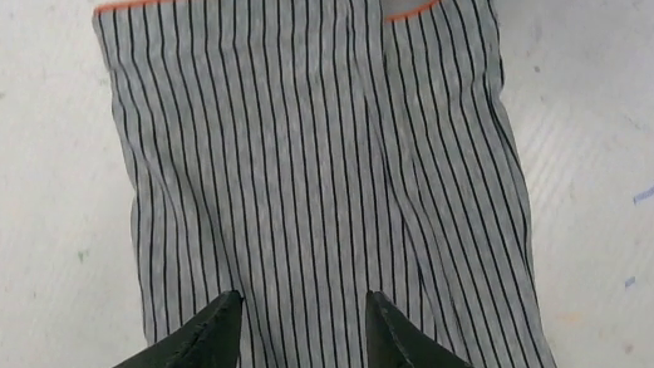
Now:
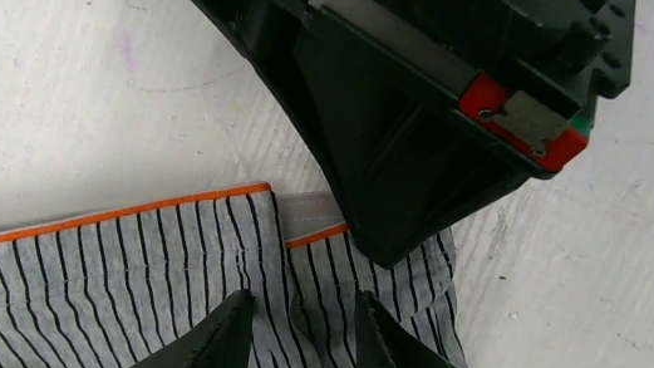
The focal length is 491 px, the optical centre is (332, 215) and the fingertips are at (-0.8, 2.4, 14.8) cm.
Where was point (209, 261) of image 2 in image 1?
[324, 26]
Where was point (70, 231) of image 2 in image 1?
out of view
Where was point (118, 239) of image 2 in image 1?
[262, 3]
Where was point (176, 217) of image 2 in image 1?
out of view
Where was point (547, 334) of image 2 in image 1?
[571, 115]
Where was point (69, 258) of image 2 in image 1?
[225, 16]
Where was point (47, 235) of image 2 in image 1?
out of view
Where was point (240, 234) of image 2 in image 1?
[352, 0]
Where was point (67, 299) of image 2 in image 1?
[219, 49]
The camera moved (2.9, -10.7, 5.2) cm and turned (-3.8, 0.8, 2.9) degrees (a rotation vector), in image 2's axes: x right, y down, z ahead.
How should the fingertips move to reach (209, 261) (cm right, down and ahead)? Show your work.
Same point in image 1: (324, 26)
Lens distortion: small
Corrected for the turn = (324, 26) rotated by (3.8, -0.8, -2.9) degrees = (306, -12)
Parallax in y = -12 − 261 = -273 px
Pixels from centre = -12 − 215 = -227 px
Depth = (focal length × move down − pixels from centre × move ahead) / parallax = (491 × (-10.7) − (-227) × 5.2) / (-273) = (-5253.7 − (-1180.4)) / (-273) = -4073.3 / (-273) = 14.9 cm
Right of the camera = (x − centre x) × depth / focal length = (209 − 332) × 14.9 / 491 = -3.7 cm
Down from the camera = (y − centre y) × depth / focal length = (261 − 215) × 14.9 / 491 = 1.4 cm
From the fingertips = (right, down, depth) − fingertips = (-3.7, 1.4, 14.9) − (-0.8, 2.4, 14.8) = (-2.9, -1.0, 0.1) cm
Between the fingers? maybe
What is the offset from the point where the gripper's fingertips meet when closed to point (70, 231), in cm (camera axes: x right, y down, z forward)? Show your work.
Same point in image 1: out of view, so can't triangulate
Depth ≈ 15.3 cm
Right of the camera = (x − centre x) × depth / focal length = (70 − 332) × 15.3 / 491 = -8.2 cm
Down from the camera = (y − centre y) × depth / focal length = (231 − 215) × 15.3 / 491 = 0.5 cm
From the fingertips = (right, down, depth) − fingertips = (-8.2, 0.5, 15.3) − (-0.8, 2.4, 14.8) = (-7.4, -1.9, 0.5) cm
Between the fingers? no
